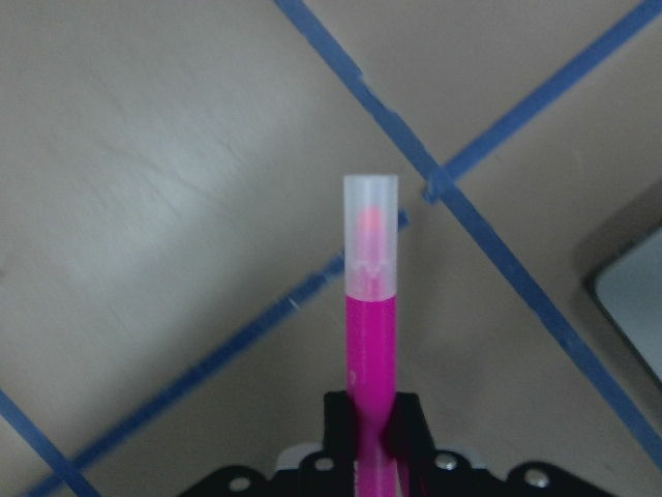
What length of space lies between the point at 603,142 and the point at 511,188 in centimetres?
4.7

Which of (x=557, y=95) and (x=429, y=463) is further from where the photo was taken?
(x=557, y=95)

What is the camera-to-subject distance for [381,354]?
0.460ft

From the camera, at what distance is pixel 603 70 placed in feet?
0.73

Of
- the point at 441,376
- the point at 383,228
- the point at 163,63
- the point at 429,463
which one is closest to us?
the point at 429,463

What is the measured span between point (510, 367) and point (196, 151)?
7.34 inches

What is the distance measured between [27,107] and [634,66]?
28.0cm

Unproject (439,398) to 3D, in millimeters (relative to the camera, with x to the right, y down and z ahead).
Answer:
(53, 75, 243)

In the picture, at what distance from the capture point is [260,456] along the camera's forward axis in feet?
0.80

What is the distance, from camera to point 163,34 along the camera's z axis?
0.708 feet

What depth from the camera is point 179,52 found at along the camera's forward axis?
0.22 m

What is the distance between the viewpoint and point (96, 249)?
8.96 inches

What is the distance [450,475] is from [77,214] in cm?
20.0

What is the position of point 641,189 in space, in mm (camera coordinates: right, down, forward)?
(145, -29, 226)

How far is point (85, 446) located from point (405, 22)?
257 millimetres

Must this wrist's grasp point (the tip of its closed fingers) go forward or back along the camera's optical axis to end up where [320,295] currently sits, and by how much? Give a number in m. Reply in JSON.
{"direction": "forward", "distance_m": 0.074}

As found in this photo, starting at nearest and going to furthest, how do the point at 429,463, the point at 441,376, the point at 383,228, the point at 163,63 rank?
the point at 429,463 < the point at 383,228 < the point at 163,63 < the point at 441,376

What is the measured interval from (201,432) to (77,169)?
0.14 m

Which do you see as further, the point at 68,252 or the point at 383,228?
the point at 68,252

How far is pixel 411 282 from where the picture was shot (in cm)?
23.4

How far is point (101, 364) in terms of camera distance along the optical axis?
235 millimetres

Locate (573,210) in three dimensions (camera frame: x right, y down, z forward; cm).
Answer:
(11.4, -1.9, 22.8)

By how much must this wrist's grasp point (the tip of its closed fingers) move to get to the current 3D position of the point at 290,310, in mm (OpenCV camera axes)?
(-34, -28, 74)

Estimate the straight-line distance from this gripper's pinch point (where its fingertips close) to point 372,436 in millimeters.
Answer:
20

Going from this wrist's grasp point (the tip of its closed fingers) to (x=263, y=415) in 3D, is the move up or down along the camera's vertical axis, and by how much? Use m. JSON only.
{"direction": "down", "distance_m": 0.026}

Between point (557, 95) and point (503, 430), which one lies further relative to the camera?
point (503, 430)

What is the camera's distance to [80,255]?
22.8 centimetres
